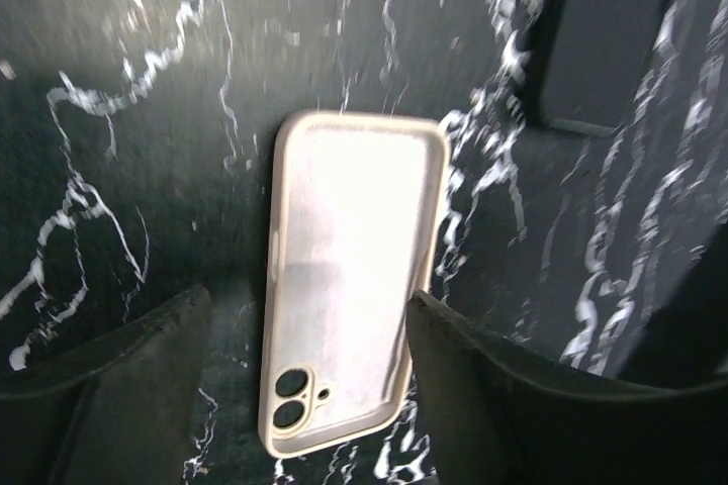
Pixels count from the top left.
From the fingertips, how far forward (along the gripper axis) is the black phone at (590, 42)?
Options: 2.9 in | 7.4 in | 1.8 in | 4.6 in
4.6 in
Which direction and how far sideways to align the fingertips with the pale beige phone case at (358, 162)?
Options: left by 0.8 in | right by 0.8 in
right by 0.8 in
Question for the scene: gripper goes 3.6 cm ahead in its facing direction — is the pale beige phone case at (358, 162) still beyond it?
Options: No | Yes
Yes
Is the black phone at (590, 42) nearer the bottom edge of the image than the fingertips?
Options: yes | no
no
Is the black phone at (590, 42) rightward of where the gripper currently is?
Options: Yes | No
Yes
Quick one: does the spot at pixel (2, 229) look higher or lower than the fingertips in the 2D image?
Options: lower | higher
higher
